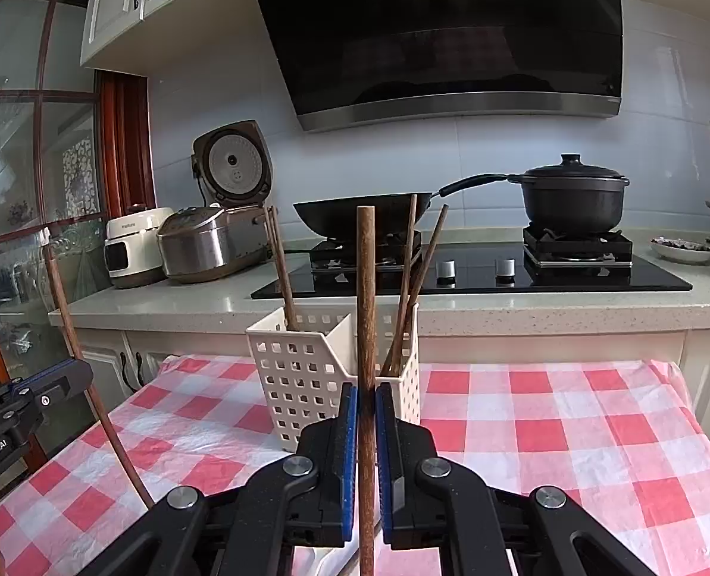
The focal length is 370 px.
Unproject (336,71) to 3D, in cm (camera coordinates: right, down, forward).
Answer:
(-5.1, -56.6, 84.2)

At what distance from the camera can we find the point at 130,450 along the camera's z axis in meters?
0.374

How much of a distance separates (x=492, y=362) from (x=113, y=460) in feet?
1.768

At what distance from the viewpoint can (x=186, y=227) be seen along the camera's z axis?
82.8 cm

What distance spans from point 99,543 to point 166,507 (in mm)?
333

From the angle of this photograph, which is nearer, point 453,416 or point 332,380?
point 332,380

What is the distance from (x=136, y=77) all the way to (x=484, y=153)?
1379 millimetres

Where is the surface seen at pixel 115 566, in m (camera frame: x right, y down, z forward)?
(-0.043, 0.048, 0.040)

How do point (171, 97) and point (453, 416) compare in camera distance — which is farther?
point (171, 97)

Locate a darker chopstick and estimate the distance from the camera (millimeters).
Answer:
[366, 299], 129 millimeters

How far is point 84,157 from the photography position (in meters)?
1.107

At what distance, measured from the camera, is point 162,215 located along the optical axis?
3.323 ft

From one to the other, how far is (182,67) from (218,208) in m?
0.787

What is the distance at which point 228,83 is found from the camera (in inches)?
43.05

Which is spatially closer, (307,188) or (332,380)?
(332,380)

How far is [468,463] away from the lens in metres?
0.318

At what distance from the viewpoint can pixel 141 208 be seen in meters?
1.013

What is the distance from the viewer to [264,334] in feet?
1.077
